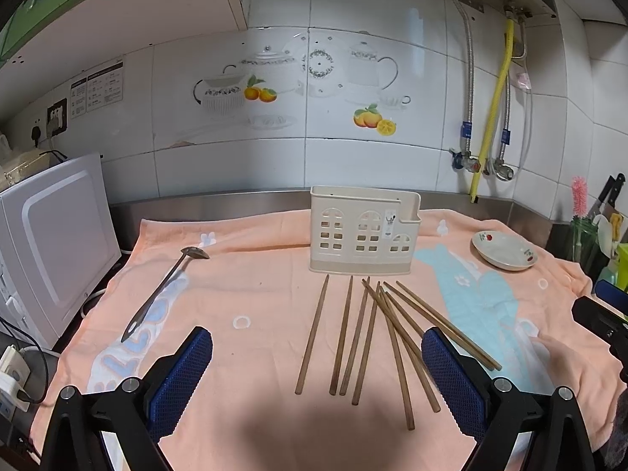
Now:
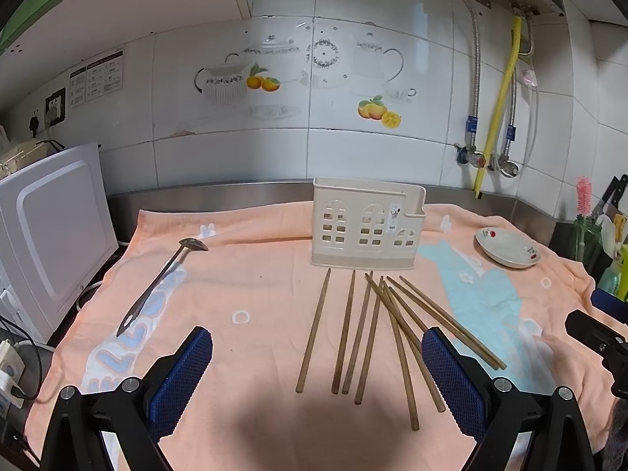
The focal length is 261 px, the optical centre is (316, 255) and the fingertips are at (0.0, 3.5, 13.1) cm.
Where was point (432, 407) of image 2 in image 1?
[428, 408]
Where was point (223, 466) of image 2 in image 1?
[224, 466]
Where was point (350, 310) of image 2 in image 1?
[348, 315]
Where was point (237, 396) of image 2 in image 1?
[237, 398]
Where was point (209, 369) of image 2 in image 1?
[209, 371]
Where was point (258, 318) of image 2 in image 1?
[258, 323]
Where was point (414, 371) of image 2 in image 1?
[409, 372]
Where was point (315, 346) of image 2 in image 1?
[314, 350]
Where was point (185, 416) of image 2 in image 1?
[186, 417]
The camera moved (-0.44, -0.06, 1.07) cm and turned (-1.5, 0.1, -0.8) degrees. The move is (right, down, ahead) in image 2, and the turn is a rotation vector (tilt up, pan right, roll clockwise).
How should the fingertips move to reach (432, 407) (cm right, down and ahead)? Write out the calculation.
In image 1: (428, 408)
Lens distortion: too large to triangulate
Estimated depth ≈ 22.3 cm
Right of the camera ≈ 12.3 cm
Down from the camera ≈ 16.2 cm
Offset = (right, down, depth) - fingertips = (12.3, 16.2, 22.3) - (0.0, 3.5, 13.1) = (12.3, 12.7, 9.2) cm
Between the fingers? no
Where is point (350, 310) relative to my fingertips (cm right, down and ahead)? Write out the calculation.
In image 1: (348, 315)
Lens distortion: small
Corrected for the turn = (348, 315) rotated by (1.5, -0.1, 0.8) degrees = (347, 308)
Disparity in x = 347 - 350 = -3 px, too small to triangulate
Estimated depth ≈ 35.9 cm
Right of the camera ≈ 4.8 cm
Down from the camera ≈ 7.7 cm
Offset = (right, down, depth) - fingertips = (4.8, 7.7, 35.9) - (0.0, 3.5, 13.1) = (4.8, 4.2, 22.8) cm
Between the fingers? no
